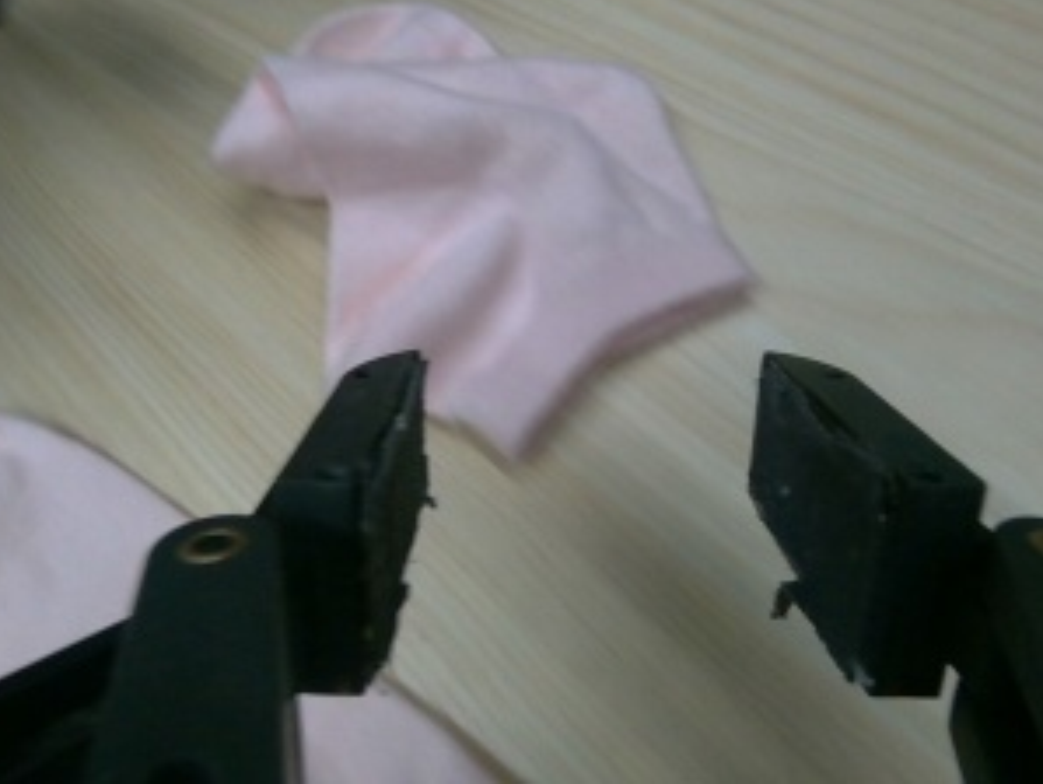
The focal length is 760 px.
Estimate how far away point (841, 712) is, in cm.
12.9
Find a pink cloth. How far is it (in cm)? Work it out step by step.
Position in the image: (533, 250)
Edges: (330, 288), (660, 110)
Size in pixels = sqrt((660 - 330)**2 + (288 - 110)**2) = 375 px
Physical size ~ 8.2 cm
Depth = focal length * physical size / size in pixels = 760 * 8.2 / 375 = 16.6 cm
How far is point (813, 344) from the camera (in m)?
0.152
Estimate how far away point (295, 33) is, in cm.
21.2
